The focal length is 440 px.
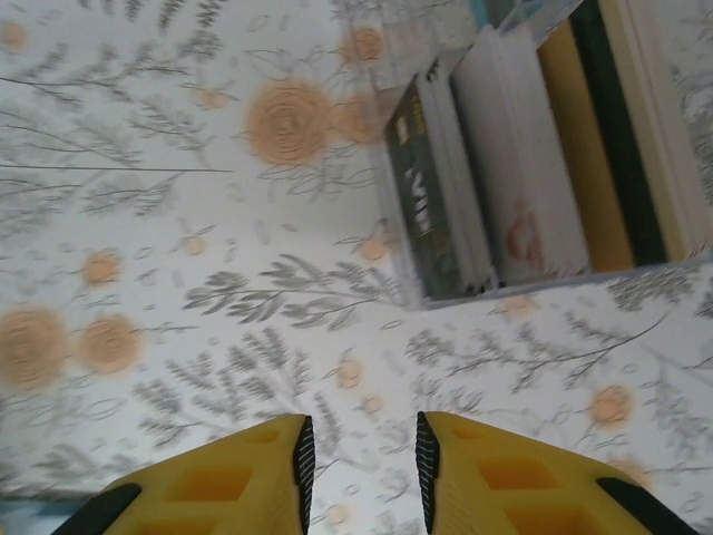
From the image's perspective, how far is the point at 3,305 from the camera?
216mm

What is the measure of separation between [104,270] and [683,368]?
0.29m

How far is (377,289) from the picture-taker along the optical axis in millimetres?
217

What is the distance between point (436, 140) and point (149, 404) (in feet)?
0.60

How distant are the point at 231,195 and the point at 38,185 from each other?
0.327 ft

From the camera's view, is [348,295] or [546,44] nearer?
[546,44]

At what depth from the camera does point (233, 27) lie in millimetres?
227

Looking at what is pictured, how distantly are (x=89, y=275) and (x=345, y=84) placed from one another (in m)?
0.16

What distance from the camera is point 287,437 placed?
7.8 cm

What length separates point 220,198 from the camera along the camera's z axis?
22.0 cm

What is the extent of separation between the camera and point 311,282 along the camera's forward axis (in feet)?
0.71

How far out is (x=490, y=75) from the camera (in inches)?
5.94

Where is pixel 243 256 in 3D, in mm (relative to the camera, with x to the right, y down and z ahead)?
(-58, -5, 218)

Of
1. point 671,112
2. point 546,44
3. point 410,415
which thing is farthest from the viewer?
point 410,415

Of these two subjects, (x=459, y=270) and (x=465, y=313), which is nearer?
(x=459, y=270)

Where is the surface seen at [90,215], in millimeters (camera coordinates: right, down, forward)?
(-137, -26, 219)

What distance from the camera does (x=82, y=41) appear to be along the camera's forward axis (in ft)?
0.74

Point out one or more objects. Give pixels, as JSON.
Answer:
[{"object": "clear tray", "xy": [407, 251]}]
